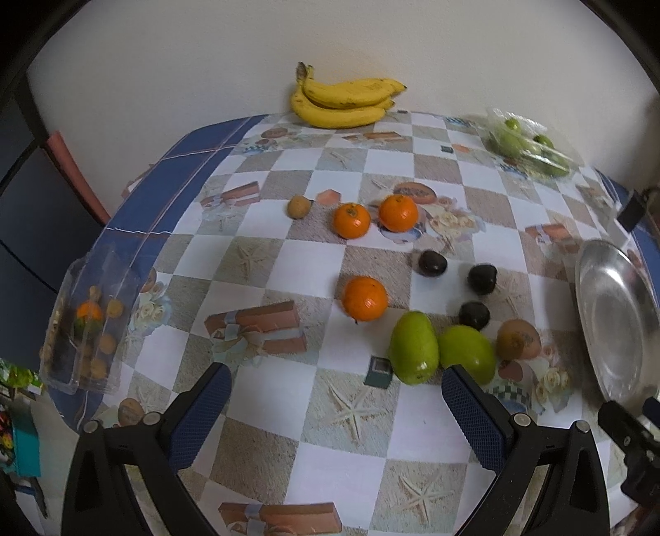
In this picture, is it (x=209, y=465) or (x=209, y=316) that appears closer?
(x=209, y=465)

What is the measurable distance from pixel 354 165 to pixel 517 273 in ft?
0.807

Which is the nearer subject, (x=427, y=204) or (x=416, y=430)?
(x=416, y=430)

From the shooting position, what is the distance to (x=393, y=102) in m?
0.399

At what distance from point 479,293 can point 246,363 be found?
21.6cm

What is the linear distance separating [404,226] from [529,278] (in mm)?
148

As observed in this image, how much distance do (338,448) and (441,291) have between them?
15.9cm

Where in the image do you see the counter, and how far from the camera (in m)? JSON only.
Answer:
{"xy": [289, 433], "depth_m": 0.171}

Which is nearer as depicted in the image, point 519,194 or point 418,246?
point 418,246

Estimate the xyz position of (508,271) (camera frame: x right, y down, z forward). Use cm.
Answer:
(17.9, -2.0, 21.7)

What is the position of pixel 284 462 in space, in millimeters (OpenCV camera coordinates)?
(-38, 132, 159)

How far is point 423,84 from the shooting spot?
35.3cm

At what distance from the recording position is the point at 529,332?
0.184 metres

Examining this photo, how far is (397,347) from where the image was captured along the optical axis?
16.7cm

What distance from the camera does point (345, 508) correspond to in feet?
0.447

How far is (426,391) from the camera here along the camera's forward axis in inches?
6.88

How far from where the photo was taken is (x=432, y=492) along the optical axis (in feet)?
0.441

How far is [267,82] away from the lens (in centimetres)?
40.2
